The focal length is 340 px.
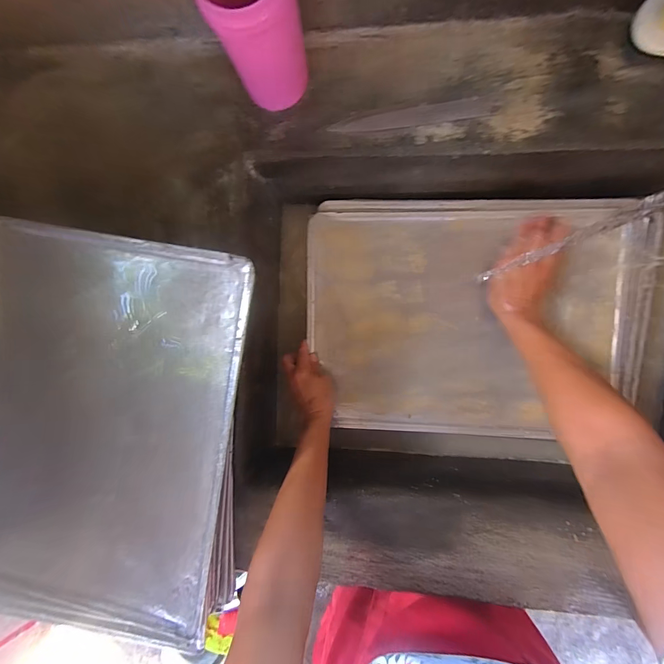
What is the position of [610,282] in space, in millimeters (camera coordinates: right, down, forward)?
(397, -68, 502)

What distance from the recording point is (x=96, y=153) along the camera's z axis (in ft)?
1.526

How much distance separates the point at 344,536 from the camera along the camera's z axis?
1.463 feet

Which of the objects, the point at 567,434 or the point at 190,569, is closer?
the point at 567,434

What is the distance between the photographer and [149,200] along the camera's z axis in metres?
0.465

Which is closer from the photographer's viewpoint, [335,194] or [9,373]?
[9,373]

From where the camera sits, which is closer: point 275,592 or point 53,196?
point 275,592

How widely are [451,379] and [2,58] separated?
2.437ft

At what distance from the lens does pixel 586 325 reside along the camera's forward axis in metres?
0.503

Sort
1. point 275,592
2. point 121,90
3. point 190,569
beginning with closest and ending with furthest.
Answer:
point 275,592
point 190,569
point 121,90

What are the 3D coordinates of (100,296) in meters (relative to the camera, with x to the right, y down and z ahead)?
(-0.268, -0.039, 0.397)

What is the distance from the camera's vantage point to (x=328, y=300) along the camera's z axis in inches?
21.11

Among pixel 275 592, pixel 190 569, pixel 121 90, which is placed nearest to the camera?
pixel 275 592

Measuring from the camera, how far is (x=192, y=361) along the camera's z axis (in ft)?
1.285

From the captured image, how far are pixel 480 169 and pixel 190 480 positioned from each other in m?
0.529

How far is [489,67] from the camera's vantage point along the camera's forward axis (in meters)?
0.418

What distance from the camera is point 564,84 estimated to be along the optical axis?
408 mm

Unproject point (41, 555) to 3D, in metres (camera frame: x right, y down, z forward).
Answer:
(-0.384, 0.298, 0.426)

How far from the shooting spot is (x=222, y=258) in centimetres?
37.5

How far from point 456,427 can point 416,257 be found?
0.872 ft

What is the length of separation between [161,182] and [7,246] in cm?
19.0

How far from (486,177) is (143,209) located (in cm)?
45.8

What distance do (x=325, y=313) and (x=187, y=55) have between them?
0.374 metres
